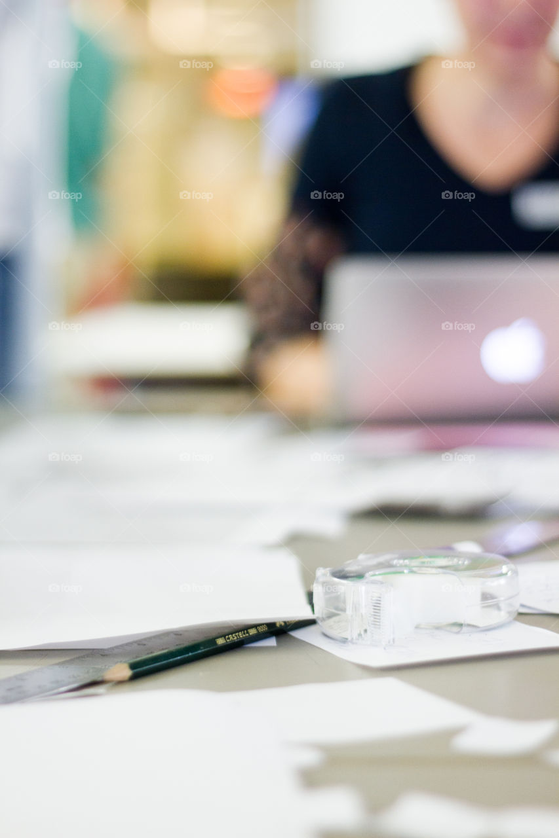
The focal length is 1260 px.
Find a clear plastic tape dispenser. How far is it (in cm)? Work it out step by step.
Location: (414, 595)
Edge pixels: (314, 603), (518, 585)
Apparent size = √((518 − 314)² + (603 − 585)²) = 205 px
Real size ≈ 9.7 cm
Depth = focal length × real size ÷ apparent size = 1260 × 9.7 ÷ 205 = 59.6 cm
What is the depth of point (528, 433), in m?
0.99
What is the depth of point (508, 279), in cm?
94.2
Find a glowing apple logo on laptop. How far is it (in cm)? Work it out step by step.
Location: (514, 353)
Edge pixels: (487, 374), (540, 331)
Apparent size = √((540 − 487)² + (374 − 331)²) = 68 px
Real size ≈ 4.8 cm
Depth = focal length × real size ÷ apparent size = 1260 × 4.8 ÷ 68 = 88.9 cm
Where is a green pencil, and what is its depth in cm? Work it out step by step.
Location: (198, 650)
Edge pixels: (99, 679), (314, 620)
Apparent size = √((314 − 99)² + (679 − 620)²) = 223 px
Real size ≈ 10.0 cm
Depth = focal length × real size ÷ apparent size = 1260 × 10.0 ÷ 223 = 56.5 cm
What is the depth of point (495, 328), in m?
0.90
